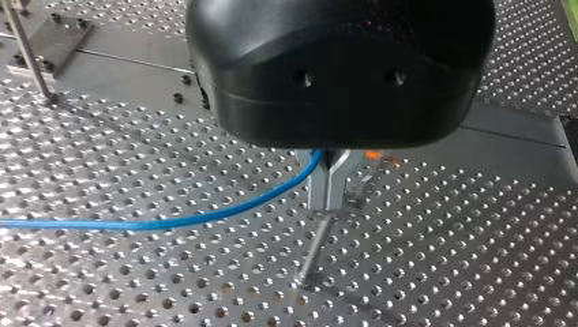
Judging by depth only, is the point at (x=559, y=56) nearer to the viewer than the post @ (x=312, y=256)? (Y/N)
N

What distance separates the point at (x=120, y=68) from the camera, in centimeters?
~46.0 cm

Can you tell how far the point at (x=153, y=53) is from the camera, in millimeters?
~483 mm

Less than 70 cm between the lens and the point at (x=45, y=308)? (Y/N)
Y

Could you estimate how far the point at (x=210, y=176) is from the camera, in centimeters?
~38.7 cm

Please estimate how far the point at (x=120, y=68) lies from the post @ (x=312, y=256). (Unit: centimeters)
~31.3 cm

